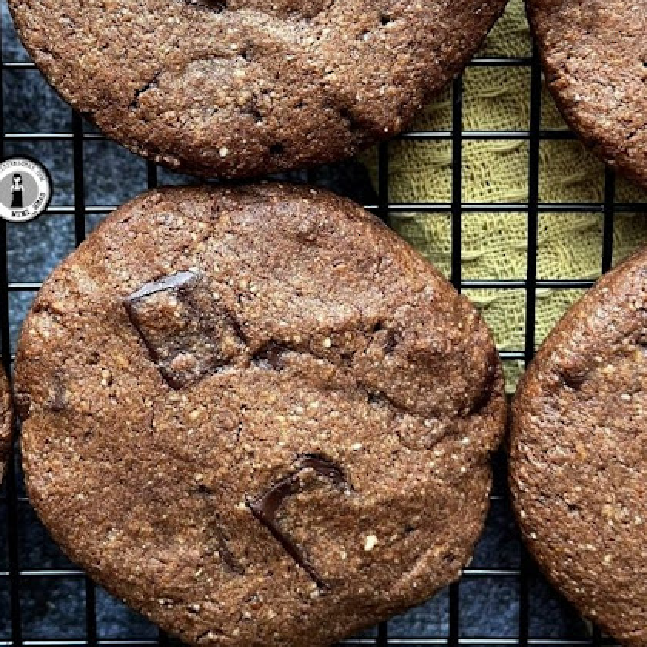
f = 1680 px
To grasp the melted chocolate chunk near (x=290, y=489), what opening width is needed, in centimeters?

That'd be about 1.6 centimeters.

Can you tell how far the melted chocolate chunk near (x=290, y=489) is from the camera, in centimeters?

Maybe 27.4 centimeters.

